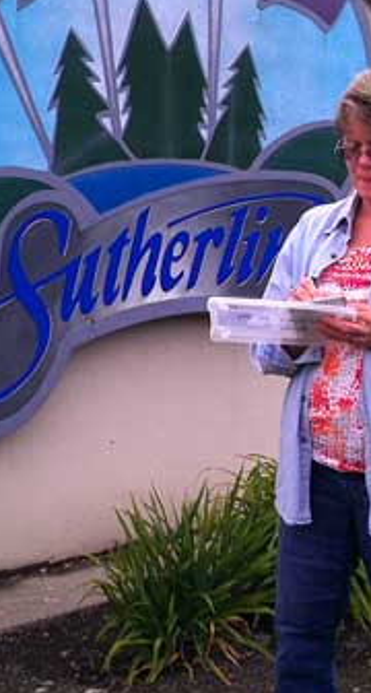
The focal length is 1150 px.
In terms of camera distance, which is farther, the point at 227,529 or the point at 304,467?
the point at 227,529

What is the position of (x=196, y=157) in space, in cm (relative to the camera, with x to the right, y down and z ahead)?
(5, -82, 499)

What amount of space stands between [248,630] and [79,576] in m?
0.91

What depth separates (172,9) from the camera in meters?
4.84

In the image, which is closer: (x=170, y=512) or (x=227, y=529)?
(x=227, y=529)

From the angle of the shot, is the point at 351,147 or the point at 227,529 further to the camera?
the point at 227,529

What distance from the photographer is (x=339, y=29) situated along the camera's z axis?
5494 millimetres

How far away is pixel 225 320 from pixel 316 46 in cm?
327

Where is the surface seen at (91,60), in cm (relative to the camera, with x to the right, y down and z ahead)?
(-38, -115, 462)

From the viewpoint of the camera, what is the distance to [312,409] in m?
2.71

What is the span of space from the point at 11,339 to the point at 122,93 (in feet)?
3.69

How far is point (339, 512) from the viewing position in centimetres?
270

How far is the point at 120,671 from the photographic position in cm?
389

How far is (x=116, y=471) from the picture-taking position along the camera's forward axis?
16.6 feet

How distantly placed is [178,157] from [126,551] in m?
1.75

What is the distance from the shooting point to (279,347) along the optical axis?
2.75 metres

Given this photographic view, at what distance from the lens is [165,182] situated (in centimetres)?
489

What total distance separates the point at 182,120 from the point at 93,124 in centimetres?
46

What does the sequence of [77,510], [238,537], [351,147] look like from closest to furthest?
[351,147], [238,537], [77,510]

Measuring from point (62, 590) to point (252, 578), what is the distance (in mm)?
850

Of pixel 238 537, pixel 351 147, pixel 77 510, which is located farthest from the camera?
pixel 77 510

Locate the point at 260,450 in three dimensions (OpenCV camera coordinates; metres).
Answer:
(0.37, 0.51, 5.63)

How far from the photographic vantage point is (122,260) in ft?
15.7
